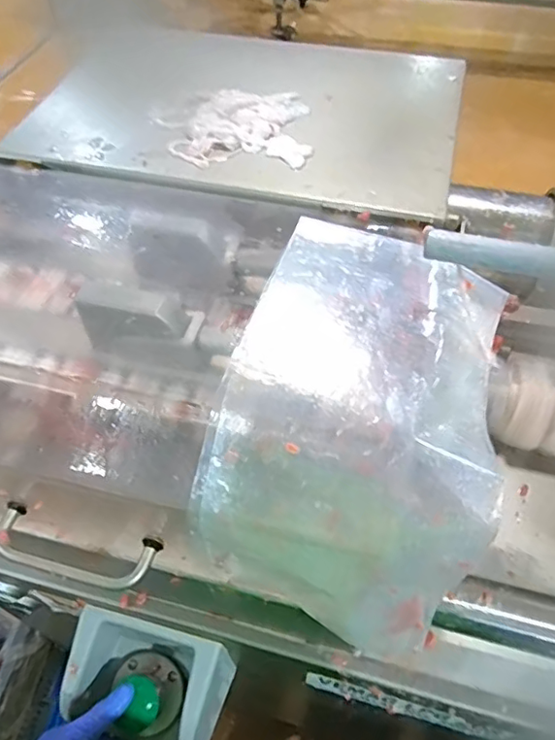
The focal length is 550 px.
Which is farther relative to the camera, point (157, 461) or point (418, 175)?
point (418, 175)

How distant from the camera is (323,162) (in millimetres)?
584

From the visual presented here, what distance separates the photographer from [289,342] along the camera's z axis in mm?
377

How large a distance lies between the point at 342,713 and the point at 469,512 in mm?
1109

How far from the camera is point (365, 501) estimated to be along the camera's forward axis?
34.3 cm

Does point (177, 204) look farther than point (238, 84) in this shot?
No

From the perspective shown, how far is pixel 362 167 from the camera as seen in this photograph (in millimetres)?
586

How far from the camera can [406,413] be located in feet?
1.15

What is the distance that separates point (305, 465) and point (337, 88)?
51.7cm

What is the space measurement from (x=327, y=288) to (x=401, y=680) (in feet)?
1.21

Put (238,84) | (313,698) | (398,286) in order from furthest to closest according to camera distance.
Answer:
(313,698)
(238,84)
(398,286)

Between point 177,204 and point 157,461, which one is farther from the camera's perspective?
point 177,204

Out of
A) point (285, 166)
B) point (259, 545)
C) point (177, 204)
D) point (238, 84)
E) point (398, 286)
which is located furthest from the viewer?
point (238, 84)

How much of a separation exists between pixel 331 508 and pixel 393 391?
0.09 m

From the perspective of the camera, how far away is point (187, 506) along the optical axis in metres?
0.37

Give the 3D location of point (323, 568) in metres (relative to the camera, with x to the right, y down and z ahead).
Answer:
(0.031, 0.132, 0.367)

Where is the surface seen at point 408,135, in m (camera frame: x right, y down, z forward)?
(0.146, -0.261, 0.614)

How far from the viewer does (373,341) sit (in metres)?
0.38

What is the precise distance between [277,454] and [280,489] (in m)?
0.02

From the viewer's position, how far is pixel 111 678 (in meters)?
0.58

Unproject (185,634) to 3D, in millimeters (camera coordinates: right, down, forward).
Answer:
(-92, 265, 553)

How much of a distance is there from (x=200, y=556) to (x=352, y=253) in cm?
26.9

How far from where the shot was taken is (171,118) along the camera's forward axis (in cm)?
64.6
